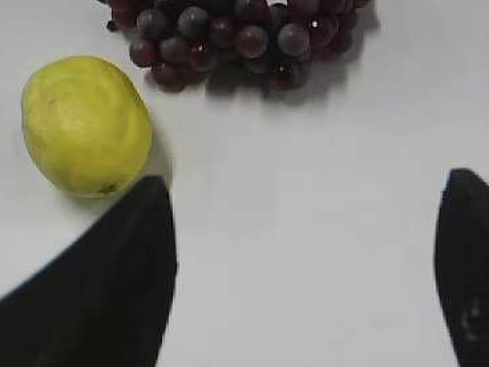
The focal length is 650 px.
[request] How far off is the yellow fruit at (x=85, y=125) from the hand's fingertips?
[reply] 0.225 metres.
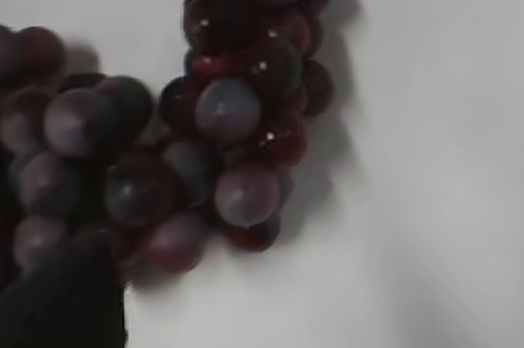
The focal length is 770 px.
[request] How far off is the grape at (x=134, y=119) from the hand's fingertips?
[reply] 0.112 metres.
